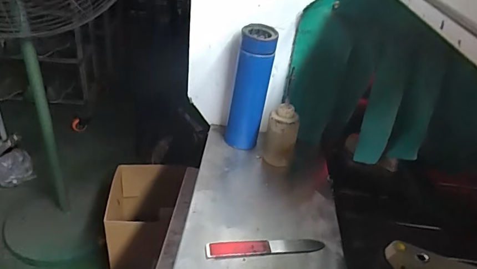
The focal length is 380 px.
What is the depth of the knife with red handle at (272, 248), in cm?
52.5
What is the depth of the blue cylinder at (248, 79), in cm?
69.3
